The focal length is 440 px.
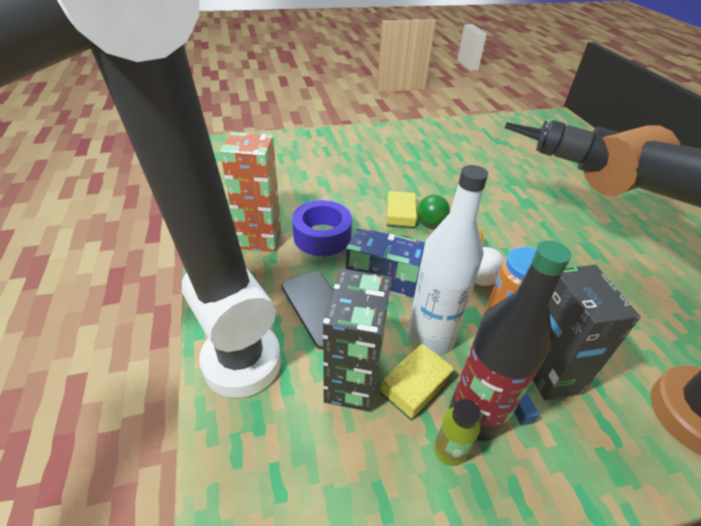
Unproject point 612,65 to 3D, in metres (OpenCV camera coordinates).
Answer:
(0.704, -0.532, 1.182)

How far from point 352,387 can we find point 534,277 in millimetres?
273

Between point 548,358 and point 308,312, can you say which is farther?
point 308,312

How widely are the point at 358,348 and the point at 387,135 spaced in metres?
0.819

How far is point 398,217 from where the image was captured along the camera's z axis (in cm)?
88.1

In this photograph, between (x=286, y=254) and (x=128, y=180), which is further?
(x=128, y=180)

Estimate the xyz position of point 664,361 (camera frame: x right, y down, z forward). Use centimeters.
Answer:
(48.7, 15.3, 68.1)

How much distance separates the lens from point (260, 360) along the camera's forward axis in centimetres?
61.4

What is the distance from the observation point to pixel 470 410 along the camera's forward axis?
19.70 inches

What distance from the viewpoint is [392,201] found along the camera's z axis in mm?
917

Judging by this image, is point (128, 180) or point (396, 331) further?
point (128, 180)

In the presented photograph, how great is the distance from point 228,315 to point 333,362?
13.9 centimetres

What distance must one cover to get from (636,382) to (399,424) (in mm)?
367

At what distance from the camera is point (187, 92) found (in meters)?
0.349

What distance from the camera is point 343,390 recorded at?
0.576m

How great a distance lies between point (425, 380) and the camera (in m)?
0.602

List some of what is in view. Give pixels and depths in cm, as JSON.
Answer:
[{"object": "sponge", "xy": [416, 381], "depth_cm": 59.9}, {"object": "bottle", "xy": [457, 432], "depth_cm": 50.4}]

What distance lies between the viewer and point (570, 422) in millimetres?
602
